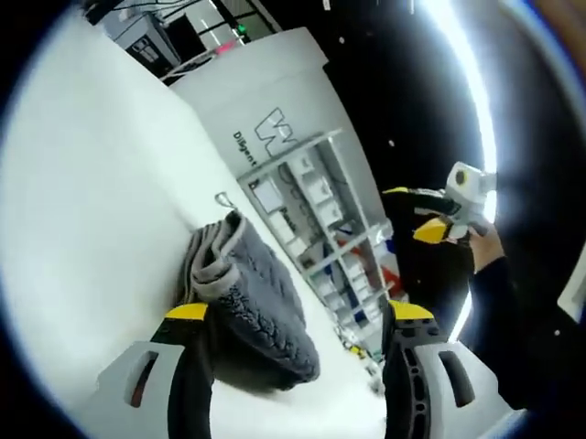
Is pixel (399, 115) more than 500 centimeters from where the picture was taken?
no
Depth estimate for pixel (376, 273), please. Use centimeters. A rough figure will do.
Approximately 311 centimeters.
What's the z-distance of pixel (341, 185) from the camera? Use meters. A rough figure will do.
2.63 meters from the camera.
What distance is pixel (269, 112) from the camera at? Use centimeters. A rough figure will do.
I'd say 234 centimeters.
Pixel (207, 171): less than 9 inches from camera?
no
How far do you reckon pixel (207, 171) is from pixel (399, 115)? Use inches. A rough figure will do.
Around 99 inches.
